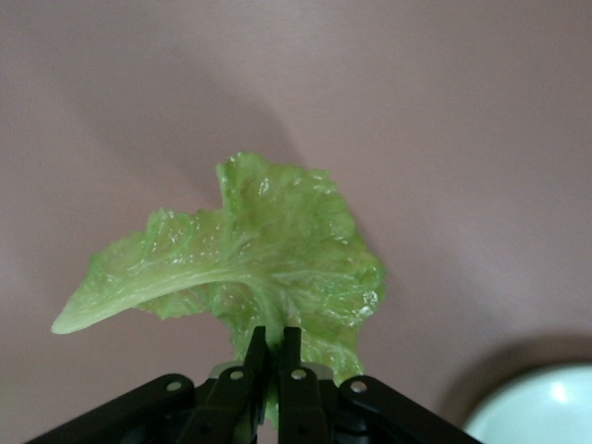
Q1. What's the distance to pixel 223,68 from the camera position in inches? Answer in JSON.
A1. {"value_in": 10.3}

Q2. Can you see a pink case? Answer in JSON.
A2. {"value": false}

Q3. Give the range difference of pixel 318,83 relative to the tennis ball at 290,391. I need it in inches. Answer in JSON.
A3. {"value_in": null}

Q4. Locate the lettuce with one point. Answer in JSON.
A4. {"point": [269, 259]}

